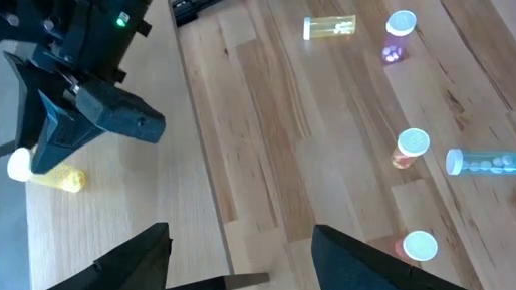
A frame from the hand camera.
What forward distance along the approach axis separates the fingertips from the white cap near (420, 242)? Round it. 6 in.
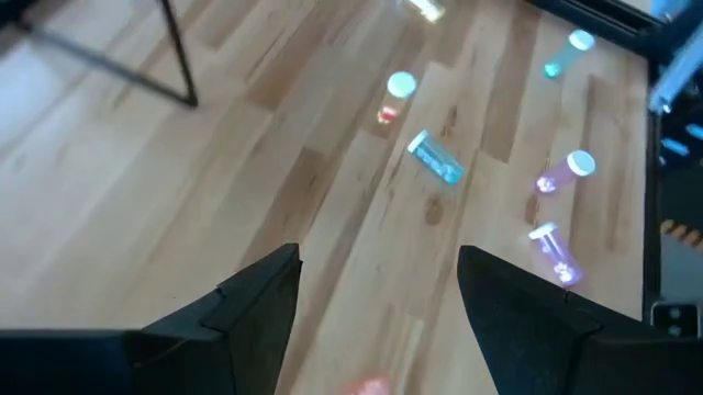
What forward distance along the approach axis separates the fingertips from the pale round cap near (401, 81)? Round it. 11 in.
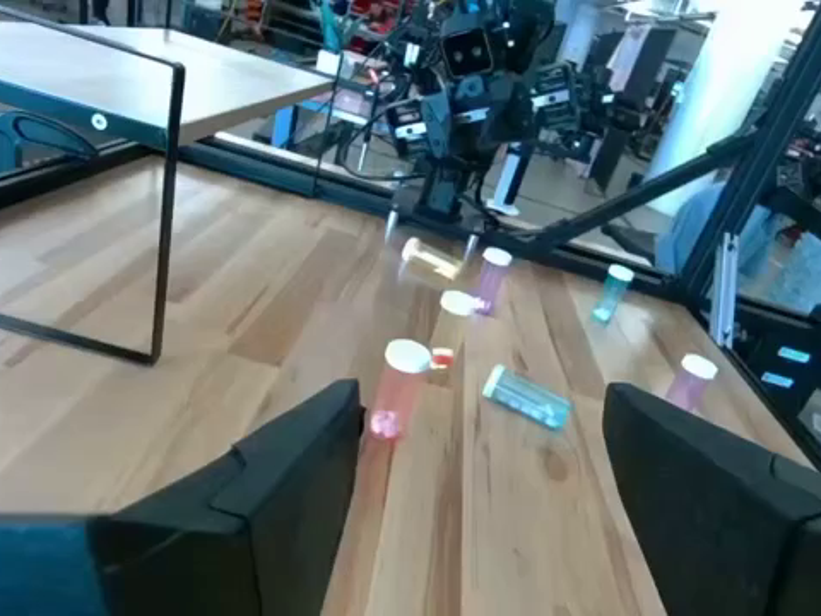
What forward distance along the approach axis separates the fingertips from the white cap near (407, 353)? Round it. 8 in.
